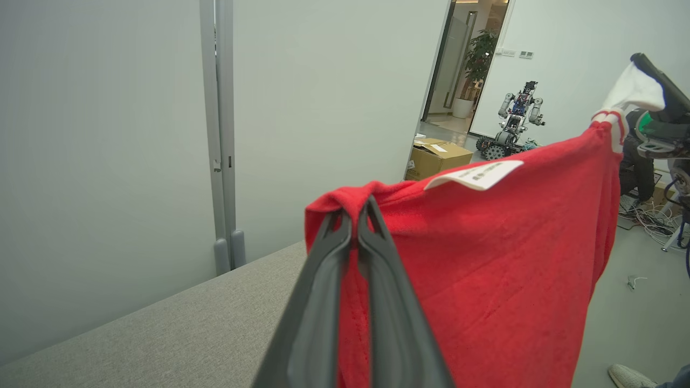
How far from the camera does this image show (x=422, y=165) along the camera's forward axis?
58.80 inches

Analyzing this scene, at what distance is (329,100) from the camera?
0.914 meters

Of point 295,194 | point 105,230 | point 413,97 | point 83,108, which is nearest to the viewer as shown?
point 83,108

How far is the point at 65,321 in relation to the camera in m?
0.558

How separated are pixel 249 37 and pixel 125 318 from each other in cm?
64.8

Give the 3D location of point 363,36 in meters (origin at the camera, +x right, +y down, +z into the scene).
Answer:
(0.063, -0.524, 0.917)

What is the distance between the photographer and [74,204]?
50.7 cm

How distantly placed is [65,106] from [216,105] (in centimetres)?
28.0

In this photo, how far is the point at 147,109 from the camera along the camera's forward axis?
0.546 meters

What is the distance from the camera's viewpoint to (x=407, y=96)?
1242 millimetres

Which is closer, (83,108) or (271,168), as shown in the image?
(83,108)

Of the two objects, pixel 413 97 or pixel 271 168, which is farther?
pixel 413 97

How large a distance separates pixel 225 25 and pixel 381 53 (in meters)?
0.609

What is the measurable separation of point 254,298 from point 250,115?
1.601 feet

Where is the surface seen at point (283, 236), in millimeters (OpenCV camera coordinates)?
(-233, 196, 987)

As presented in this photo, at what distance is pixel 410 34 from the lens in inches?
43.09

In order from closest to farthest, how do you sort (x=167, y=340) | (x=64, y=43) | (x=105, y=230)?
(x=167, y=340)
(x=64, y=43)
(x=105, y=230)

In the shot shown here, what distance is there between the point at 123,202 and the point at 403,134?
1157 millimetres

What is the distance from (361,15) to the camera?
2.891ft

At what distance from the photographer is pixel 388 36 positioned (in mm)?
1009

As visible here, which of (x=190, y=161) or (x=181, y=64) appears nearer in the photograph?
(x=181, y=64)

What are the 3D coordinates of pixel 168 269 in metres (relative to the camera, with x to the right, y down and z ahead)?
(-0.482, 0.232, 0.700)

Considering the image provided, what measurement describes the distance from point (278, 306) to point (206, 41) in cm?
59.0
